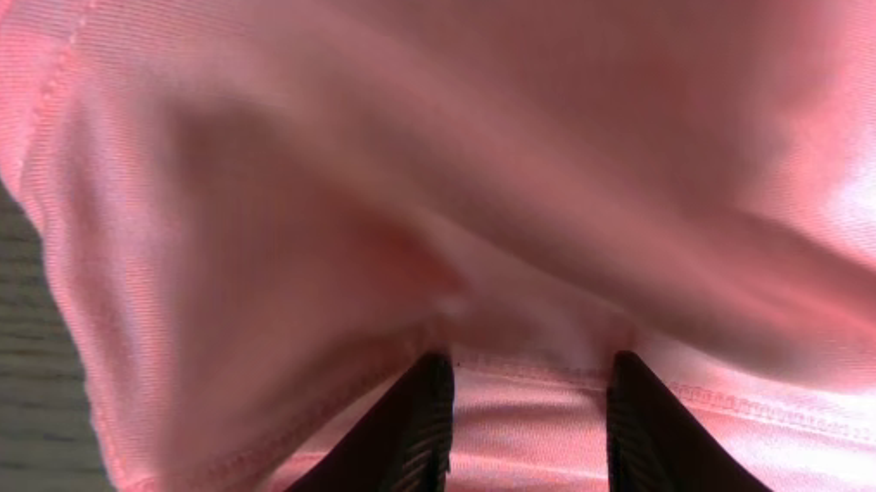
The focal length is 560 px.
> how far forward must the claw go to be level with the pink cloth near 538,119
0.6 in.
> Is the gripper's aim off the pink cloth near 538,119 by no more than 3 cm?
No.
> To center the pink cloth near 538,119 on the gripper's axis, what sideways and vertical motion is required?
Right: 0.2 in / up: 1.6 in.
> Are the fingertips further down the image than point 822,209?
Yes.
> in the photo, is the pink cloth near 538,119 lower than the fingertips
No.
